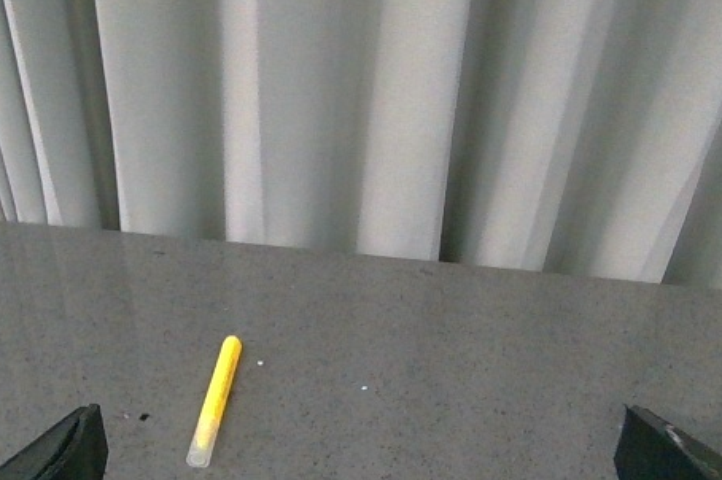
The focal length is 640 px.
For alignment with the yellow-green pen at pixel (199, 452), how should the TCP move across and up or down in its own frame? left: 7 cm; down: 23 cm
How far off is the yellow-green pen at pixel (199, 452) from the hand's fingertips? 34 cm
